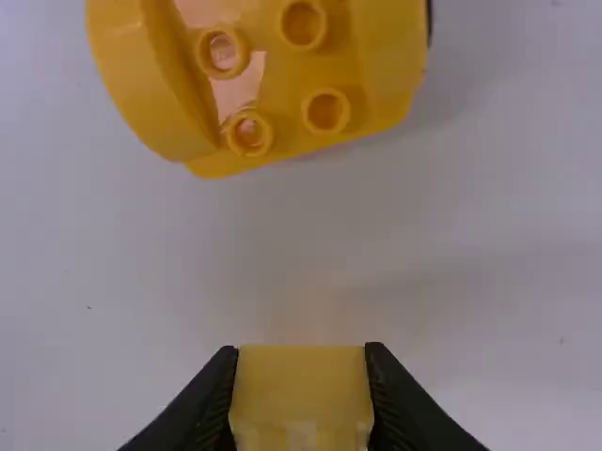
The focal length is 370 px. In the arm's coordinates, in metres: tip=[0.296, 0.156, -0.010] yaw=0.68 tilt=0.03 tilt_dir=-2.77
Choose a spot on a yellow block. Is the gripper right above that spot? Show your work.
Yellow block: pixel (302, 390)
Going straight down, the gripper lands at: (304, 364)
Gap right in the image ≈ 0.000 m
Gap up in the image ≈ 0.004 m
Image right, in the arm's axes = (cos(yaw), sin(yaw)) = (cos(0.68), sin(0.68)) = (0.778, 0.629)
Image up, in the arm's axes = (-sin(yaw), cos(yaw)) = (-0.629, 0.778)
Move = gap right × image right + gap up × image up = 0.000 × (0.778, 0.629) + 0.004 × (-0.629, 0.778) = (-0.003, 0.003) m
Target = tip + move = (0.296, 0.156) + (-0.003, 0.003) = (0.293, 0.159) m
Length of the move = √((-0.003)² + 0.003²) = 0.004 m
Lined up (within 0.02 m)? 0.004 < 0.02, so yes
